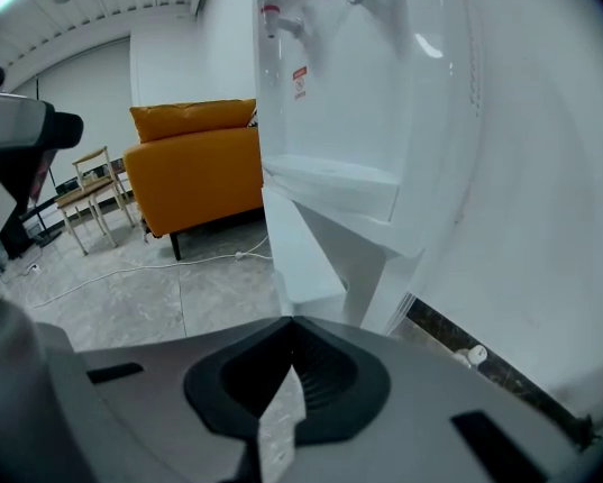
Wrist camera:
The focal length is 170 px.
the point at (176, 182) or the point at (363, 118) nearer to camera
point at (363, 118)
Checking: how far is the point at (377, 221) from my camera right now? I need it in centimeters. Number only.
14.4
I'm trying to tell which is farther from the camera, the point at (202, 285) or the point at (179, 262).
point at (179, 262)
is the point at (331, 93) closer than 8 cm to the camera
No
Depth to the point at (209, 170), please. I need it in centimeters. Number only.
62.8
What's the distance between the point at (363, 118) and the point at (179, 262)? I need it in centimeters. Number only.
89.0
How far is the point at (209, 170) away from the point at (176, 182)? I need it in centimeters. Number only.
14.5
